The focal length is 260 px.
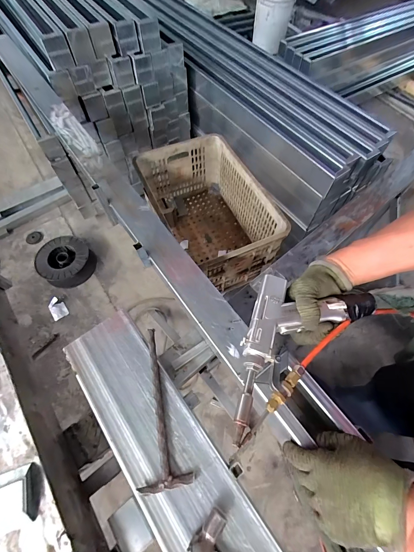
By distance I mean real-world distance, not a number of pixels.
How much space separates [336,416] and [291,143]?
88.8 cm

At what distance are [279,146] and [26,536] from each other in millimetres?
1185

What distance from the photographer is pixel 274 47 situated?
7.004ft

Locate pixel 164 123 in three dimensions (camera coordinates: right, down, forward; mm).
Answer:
(-207, -757, 1269)

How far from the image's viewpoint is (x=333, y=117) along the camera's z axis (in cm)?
93.2

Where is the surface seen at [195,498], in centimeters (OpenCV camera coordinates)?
(-1.8, 37.6, 45.4)

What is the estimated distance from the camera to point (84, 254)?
1.354m

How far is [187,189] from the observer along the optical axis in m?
1.157

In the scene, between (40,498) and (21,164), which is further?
(21,164)

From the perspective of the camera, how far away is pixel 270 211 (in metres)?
0.830

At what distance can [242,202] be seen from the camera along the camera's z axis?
1.006 meters

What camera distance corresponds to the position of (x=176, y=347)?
2.024ft

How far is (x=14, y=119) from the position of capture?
6.267 feet

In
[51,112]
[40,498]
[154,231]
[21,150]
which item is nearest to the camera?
[40,498]

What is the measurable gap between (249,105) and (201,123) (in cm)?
44.9

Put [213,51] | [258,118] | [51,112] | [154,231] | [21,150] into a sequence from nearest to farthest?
[154,231] → [51,112] → [258,118] → [213,51] → [21,150]

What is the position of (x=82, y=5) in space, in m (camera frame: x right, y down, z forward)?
(-0.451, -0.983, 0.933)

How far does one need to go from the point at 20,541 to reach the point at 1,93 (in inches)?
103.25

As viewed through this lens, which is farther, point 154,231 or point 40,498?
point 154,231

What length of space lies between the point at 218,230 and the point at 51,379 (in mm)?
972

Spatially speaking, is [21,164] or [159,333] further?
[21,164]

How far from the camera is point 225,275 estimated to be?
34.31 inches

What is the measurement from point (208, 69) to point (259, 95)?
31.0 cm
